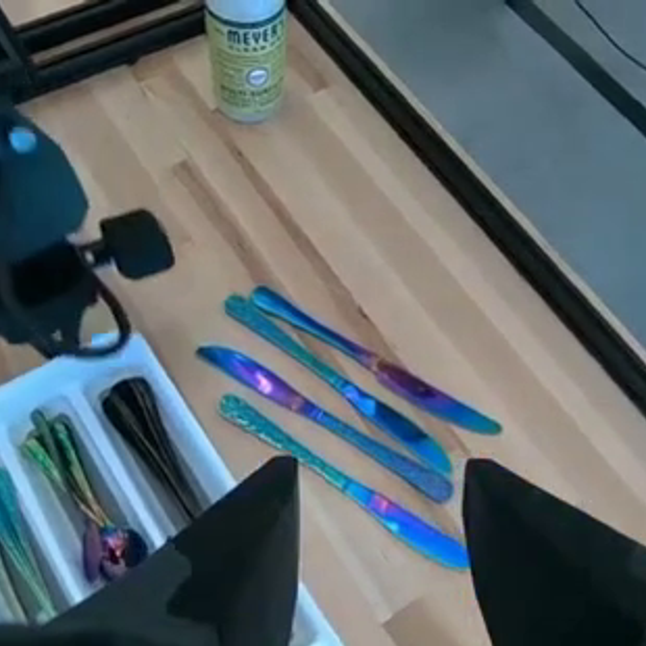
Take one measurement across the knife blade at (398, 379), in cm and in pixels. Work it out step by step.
True size ≈ 22.7 cm
Opposite edges: (252, 293), (493, 435)
Size in the image = sqrt((493 - 252)^2 + (435 - 293)^2) = 280 px
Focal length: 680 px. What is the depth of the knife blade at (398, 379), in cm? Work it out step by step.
Distance = focal length * true size / size in the image = 680 * 22.7 / 280 = 55.1 cm
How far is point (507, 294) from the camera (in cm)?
58.6
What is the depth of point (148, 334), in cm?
54.9
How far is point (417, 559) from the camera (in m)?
0.489
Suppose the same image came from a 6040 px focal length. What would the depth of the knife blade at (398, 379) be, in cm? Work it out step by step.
Distance = focal length * true size / size in the image = 6040 * 22.7 / 280 = 489.7 cm
